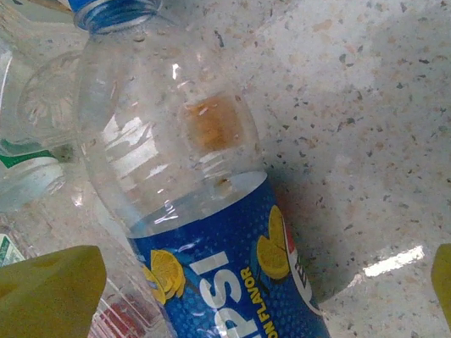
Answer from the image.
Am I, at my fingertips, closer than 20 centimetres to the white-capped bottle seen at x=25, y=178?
Yes.
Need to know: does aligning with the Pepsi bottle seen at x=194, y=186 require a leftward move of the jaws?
Yes.
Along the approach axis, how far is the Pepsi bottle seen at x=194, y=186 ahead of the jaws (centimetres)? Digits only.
2.3
